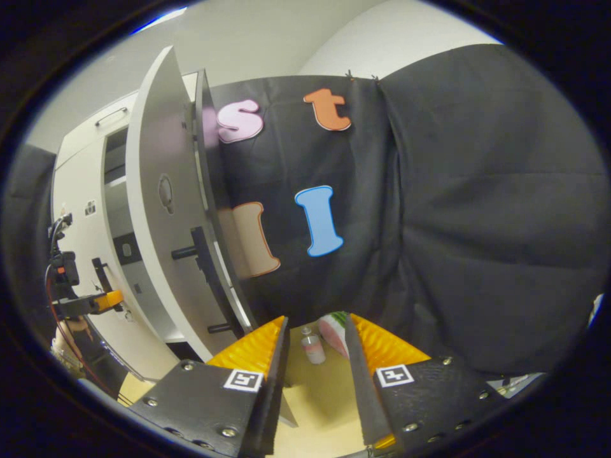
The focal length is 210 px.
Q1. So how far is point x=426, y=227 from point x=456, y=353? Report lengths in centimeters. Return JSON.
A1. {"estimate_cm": 55.1}

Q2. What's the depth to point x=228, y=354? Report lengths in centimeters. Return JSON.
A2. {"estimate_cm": 8.4}

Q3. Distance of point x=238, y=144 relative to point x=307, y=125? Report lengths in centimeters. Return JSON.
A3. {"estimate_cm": 22.1}

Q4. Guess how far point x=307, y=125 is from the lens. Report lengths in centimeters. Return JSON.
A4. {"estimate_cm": 56.9}

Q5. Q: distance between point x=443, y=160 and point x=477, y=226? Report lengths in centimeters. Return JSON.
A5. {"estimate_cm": 22.4}

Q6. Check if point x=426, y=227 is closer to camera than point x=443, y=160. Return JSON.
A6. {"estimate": false}

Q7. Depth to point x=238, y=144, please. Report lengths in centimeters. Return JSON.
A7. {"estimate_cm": 53.1}

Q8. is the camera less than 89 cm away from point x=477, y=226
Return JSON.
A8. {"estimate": true}

